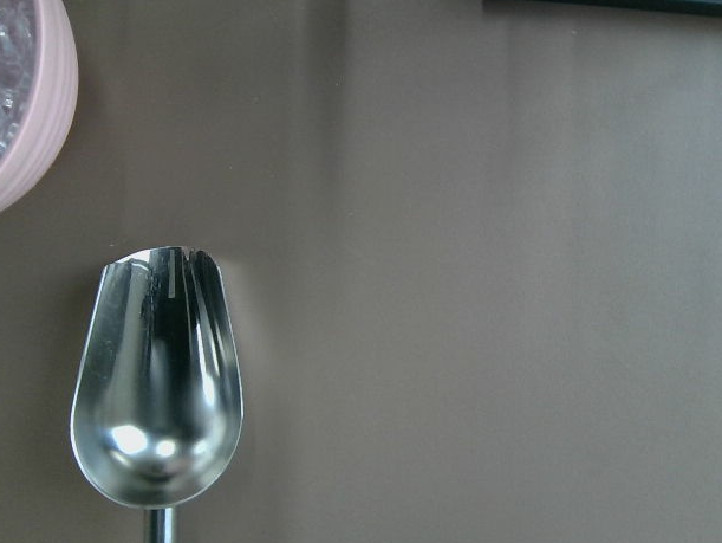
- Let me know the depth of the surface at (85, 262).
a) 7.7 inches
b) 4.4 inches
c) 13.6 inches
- c) 13.6 inches
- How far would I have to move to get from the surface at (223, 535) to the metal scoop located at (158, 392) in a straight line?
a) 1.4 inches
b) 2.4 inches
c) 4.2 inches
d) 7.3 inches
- c) 4.2 inches
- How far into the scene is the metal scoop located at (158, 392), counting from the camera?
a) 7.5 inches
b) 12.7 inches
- b) 12.7 inches
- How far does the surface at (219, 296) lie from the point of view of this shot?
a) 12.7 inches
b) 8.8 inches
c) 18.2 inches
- a) 12.7 inches
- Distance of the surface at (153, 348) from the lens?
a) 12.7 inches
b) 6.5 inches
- a) 12.7 inches
